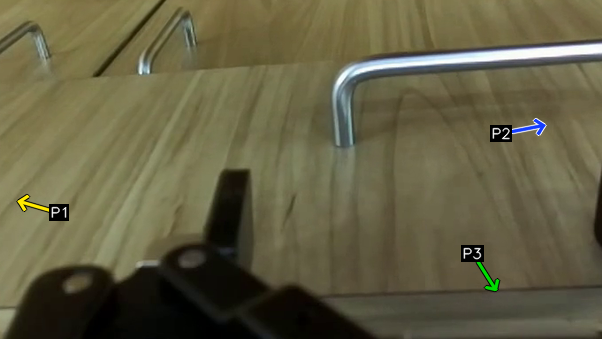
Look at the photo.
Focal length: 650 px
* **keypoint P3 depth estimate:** 15.7 centimeters
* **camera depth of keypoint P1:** 20.4 centimeters
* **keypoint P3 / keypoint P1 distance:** 14.4 centimeters
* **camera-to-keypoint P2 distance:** 22.4 centimeters
